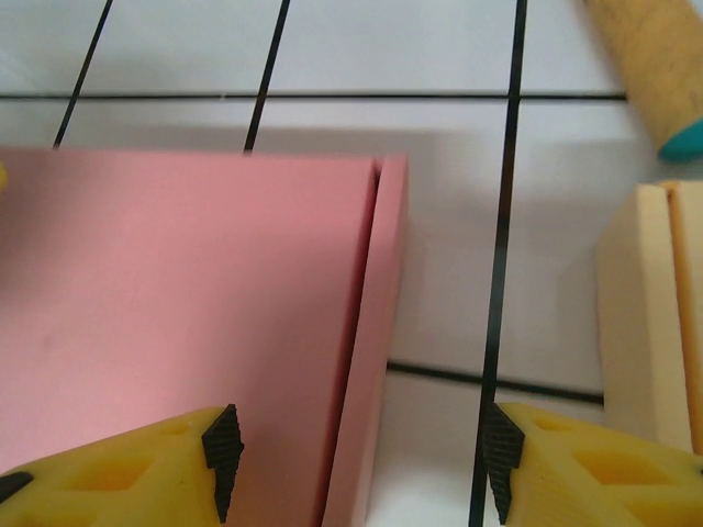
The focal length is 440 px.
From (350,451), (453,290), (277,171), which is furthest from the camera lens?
(453,290)

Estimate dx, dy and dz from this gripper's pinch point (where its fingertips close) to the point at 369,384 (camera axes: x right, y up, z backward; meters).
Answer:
(0.002, 0.009, -0.002)

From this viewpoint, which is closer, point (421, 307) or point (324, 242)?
point (324, 242)

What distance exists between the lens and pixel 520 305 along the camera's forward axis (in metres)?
0.134

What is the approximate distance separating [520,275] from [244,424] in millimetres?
93

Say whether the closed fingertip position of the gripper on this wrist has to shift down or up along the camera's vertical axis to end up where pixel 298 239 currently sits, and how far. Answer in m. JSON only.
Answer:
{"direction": "up", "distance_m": 0.041}

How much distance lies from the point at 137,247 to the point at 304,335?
55 millimetres

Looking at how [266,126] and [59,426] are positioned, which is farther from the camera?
[266,126]

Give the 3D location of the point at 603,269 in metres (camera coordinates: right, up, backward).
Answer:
(0.073, 0.000, -0.124)

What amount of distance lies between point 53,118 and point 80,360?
15.1 centimetres

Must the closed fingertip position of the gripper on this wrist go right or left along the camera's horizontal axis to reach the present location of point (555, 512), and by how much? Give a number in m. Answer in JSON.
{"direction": "right", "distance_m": 0.027}

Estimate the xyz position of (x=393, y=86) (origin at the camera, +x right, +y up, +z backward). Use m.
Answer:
(0.016, 0.070, -0.167)

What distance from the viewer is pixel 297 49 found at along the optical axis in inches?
7.19

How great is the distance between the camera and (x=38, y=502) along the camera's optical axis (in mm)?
57

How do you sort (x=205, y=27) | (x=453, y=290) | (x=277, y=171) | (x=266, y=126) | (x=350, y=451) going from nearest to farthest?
(x=350, y=451)
(x=277, y=171)
(x=453, y=290)
(x=266, y=126)
(x=205, y=27)

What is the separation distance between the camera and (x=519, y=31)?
0.528 ft

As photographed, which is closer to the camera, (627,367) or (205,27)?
(627,367)

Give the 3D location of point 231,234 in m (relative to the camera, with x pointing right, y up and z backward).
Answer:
(-0.031, 0.009, -0.113)

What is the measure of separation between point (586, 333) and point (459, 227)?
5.0cm

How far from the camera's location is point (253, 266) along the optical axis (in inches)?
4.30

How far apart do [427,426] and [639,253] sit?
0.246 feet

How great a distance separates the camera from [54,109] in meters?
0.207

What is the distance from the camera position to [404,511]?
0.414 feet

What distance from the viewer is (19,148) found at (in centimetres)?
14.1

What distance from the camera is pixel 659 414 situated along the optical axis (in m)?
0.082

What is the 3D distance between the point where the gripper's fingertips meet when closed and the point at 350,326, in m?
0.022

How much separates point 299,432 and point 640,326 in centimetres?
7.7
